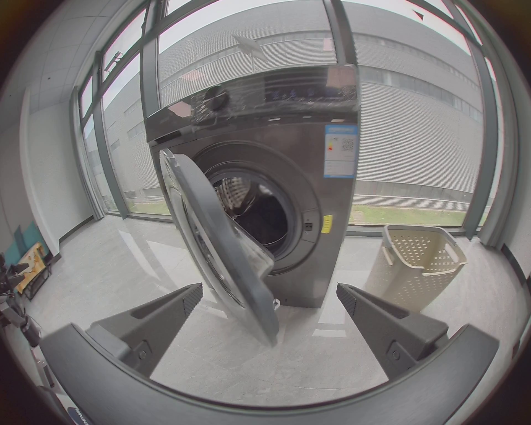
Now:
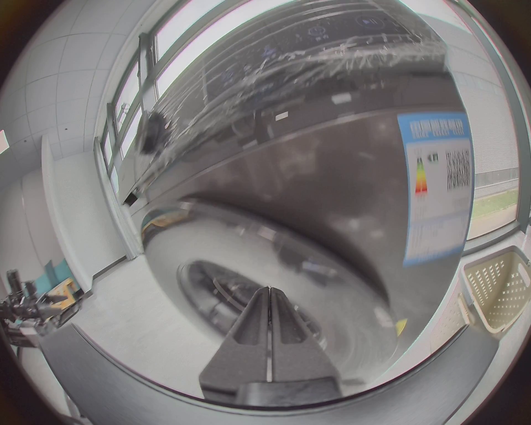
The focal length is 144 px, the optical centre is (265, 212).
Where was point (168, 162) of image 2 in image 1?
[228, 120]
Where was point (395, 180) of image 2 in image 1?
[320, 145]
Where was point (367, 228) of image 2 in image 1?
[309, 160]
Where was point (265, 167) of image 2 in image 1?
[278, 133]
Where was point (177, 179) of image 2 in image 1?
[230, 129]
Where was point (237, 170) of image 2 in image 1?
[267, 132]
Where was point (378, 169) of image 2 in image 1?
[315, 141]
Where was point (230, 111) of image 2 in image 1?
[271, 110]
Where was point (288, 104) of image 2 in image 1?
[292, 115]
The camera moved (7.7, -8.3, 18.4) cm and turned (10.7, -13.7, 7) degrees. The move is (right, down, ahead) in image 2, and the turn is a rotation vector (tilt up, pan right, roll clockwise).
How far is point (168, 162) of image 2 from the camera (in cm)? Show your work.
Match in image 1: (228, 120)
Lens distortion: too large to triangulate
Depth by eye ≈ 13.5 cm
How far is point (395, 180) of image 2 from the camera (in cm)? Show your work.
Match in image 1: (320, 145)
Lens distortion: too large to triangulate
Depth by eye ≈ 7.0 cm
